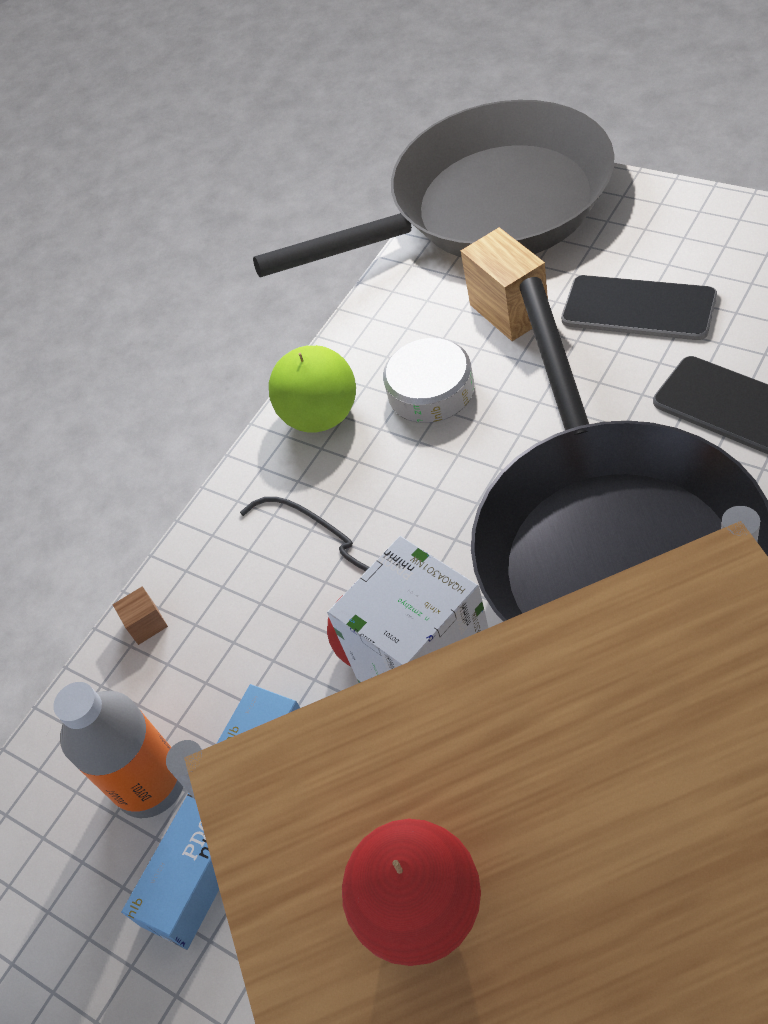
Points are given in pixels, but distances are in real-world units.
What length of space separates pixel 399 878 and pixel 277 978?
89mm

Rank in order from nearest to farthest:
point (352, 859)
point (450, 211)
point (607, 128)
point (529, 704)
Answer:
point (352, 859) → point (529, 704) → point (450, 211) → point (607, 128)

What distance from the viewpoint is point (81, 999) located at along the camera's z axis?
0.786 meters

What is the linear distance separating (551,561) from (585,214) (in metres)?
0.414

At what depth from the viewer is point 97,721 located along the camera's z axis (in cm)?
76.8

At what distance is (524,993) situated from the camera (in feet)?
1.535

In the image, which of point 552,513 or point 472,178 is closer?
point 552,513

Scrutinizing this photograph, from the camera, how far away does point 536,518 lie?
0.950 metres

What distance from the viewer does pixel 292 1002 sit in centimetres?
48.4

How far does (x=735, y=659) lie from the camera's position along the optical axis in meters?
0.538

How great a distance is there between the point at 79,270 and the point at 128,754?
2.014 meters

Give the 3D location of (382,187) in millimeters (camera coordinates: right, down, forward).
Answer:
(-4, -756, 2545)

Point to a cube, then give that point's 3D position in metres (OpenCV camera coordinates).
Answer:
[140,615], at (-0.209, 0.089, 0.937)

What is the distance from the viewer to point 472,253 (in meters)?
1.061

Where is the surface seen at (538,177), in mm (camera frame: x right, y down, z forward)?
(172, -372, 1215)

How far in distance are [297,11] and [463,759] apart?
2981 mm

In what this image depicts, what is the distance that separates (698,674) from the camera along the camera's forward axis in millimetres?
537

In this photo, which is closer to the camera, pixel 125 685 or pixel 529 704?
pixel 529 704

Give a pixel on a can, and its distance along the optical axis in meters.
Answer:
(429, 380), 1.026 meters
